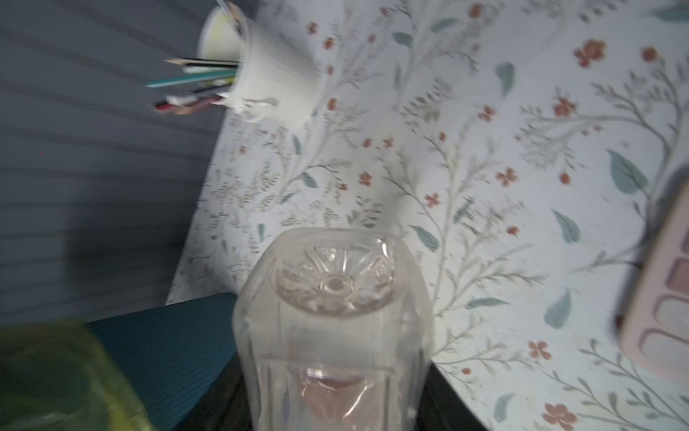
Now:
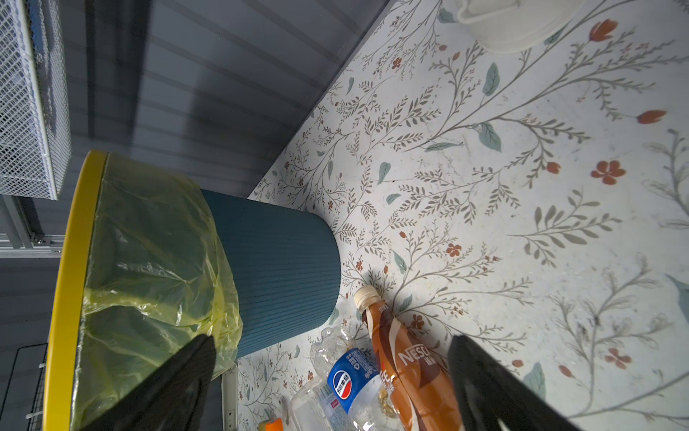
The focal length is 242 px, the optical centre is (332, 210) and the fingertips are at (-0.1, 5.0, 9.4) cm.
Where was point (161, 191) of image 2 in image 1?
[28, 344]
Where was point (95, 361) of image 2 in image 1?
out of view
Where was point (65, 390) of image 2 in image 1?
out of view
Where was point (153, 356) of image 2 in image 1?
out of view
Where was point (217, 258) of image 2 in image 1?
[110, 379]
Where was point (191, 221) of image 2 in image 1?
[69, 356]
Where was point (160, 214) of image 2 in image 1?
[29, 364]
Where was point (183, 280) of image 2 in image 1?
[66, 417]
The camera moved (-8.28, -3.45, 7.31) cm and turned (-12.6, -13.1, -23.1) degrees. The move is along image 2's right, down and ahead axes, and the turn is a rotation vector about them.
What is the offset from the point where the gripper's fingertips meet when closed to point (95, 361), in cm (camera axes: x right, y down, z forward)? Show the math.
Same point in image 1: out of view, so can't triangulate
Depth ≈ 17.7 cm
Right of the camera ≈ -17.4 cm
Down from the camera ≈ 10.4 cm
From the fingertips = (right, down, depth) − fingertips = (-17.4, 10.4, 17.7) − (-0.1, 5.0, 9.4) = (-17.3, 5.4, 8.3) cm
Between the fingers? no
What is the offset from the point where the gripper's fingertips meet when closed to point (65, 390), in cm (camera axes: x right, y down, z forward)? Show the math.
Same point in image 1: out of view, so can't triangulate
Depth ≈ 16.7 cm
Right of the camera ≈ -18.5 cm
Down from the camera ≈ 11.7 cm
From the fingertips = (right, down, depth) − fingertips = (-18.5, 11.7, 16.7) − (-0.1, 5.0, 9.4) = (-18.4, 6.7, 7.3) cm
Between the fingers? no
